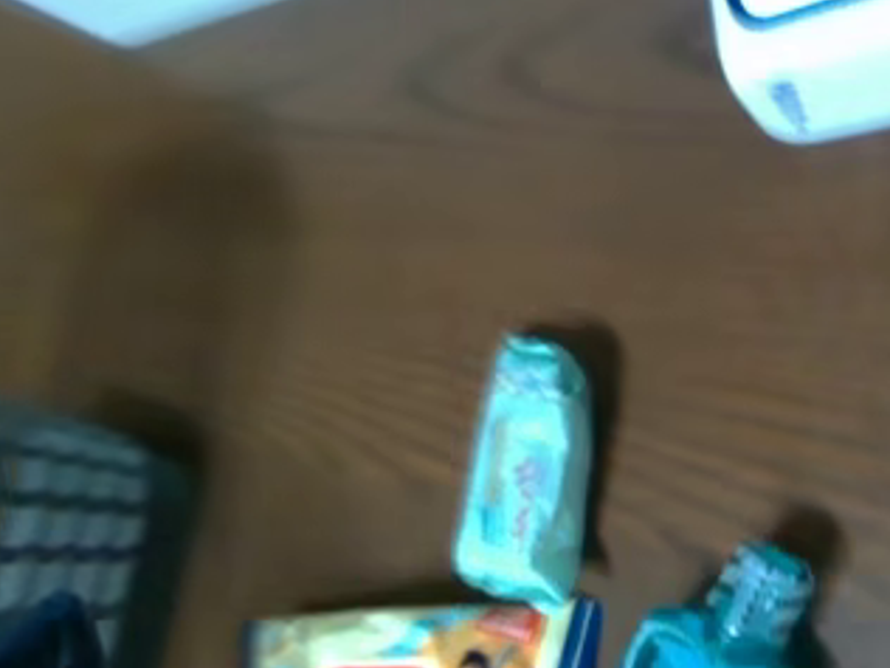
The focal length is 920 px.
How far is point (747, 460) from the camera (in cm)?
38.3
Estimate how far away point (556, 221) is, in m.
0.48
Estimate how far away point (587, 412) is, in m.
0.42
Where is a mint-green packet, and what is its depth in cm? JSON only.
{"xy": [519, 542], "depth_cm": 40.5}
